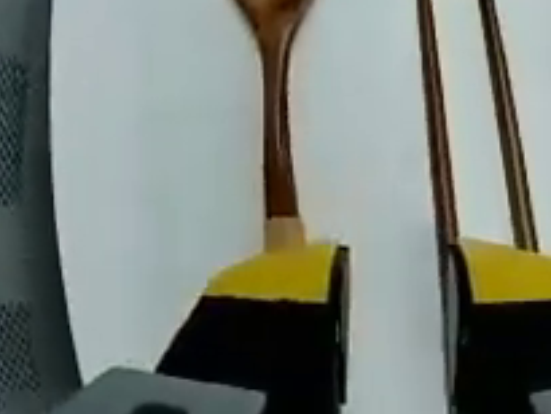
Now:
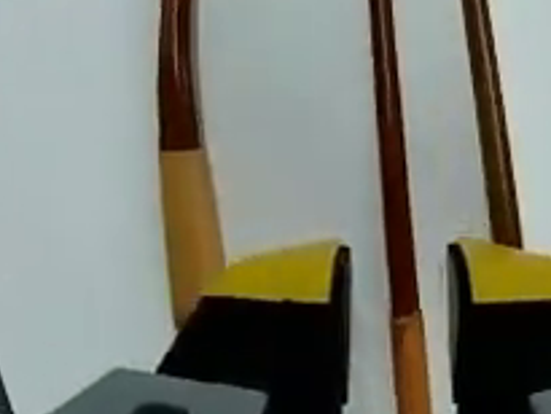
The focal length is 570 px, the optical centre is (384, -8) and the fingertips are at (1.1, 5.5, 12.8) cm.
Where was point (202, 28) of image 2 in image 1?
[293, 123]
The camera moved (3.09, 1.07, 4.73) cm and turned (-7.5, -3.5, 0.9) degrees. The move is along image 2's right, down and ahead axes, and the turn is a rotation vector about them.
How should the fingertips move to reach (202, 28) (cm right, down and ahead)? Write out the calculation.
Same point in image 1: (293, 123)
Lens distortion: small
Corrected for the turn = (293, 123) rotated by (7.5, 3.5, -0.9) degrees = (331, 47)
Shift in x = 331 − 202 = 129 px
Pixels from centre = 331 − 384 = -53 px
Depth = (focal length × move right − pixels from centre × move ahead) / shift = (570 × 3.09 − (-53) × 4.73) / 129 = (1761.3 − (-250.69)) / 129 = 2011.99 / 129 = 15.6 cm
Right of the camera ≈ -5.2 cm
Down from the camera ≈ 1.0 cm
Offset = (right, down, depth) − fingertips = (-5.2, 1.0, 15.6) − (1.1, 5.5, 12.8) = (-6.3, -4.5, 2.8) cm
Between the fingers? no
